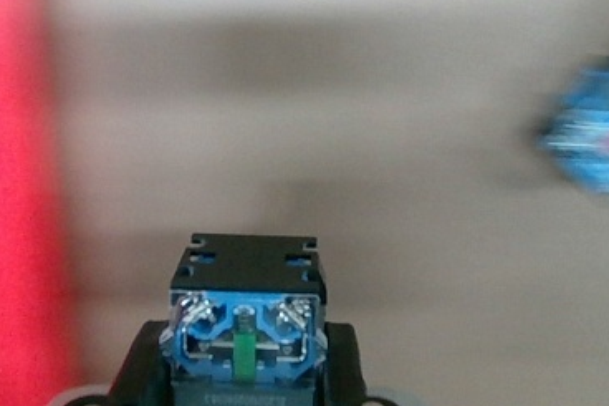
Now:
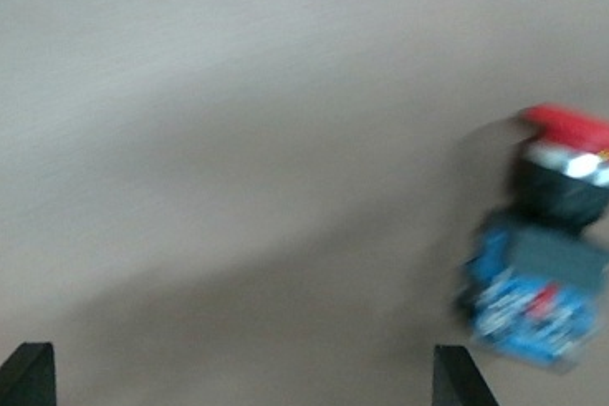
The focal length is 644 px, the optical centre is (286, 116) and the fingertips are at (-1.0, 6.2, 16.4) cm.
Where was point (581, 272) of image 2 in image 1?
out of view
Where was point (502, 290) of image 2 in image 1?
[587, 114]
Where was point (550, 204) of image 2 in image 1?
out of view
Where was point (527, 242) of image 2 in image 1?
out of view
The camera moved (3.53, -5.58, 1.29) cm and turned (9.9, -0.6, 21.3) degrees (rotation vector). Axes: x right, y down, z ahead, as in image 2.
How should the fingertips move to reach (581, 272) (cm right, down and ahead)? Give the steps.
Same point in image 1: out of view, so can't triangulate
Estimated depth ~ 20.0 cm
Right of the camera = (x - centre x) * depth / focal length = (581 - 286) * 20.0 / 644 = 9.2 cm
Down from the camera = (y - centre y) * depth / focal length = (272 - 116) * 20.0 / 644 = 4.8 cm
Offset = (right, down, depth) - fingertips = (9.2, 4.8, 20.0) - (-1.0, 6.2, 16.4) = (10.2, -1.4, 3.6) cm
Would closing now pinch that exact spot? no
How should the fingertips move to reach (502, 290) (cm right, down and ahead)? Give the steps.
Same point in image 1: (587, 114)
Lens distortion: small
Without the rotation = (587, 114) rotated by (-9.9, 0.6, -21.3) degrees = (594, 112)
Disparity in y = 112 - 290 = -178 px
Pixels from centre = 112 - 116 = -4 px
Depth = (focal length * move down - pixels from centre * move ahead) / disparity = (644 * (-5.58) - (-4) * 1.29) / (-178) = (-3593.52 - (-5.16)) / (-178) = -3588.36 / (-178) = 20.2 cm
Right of the camera = (x - centre x) * depth / focal length = (502 - 286) * 20.2 / 644 = 6.8 cm
Down from the camera = (y - centre y) * depth / focal length = (290 - 116) * 20.2 / 644 = 5.5 cm
Offset = (right, down, depth) - fingertips = (6.8, 5.5, 20.2) - (-1.0, 6.2, 16.4) = (7.8, -0.7, 3.8) cm
Would closing now pinch that exact spot? no
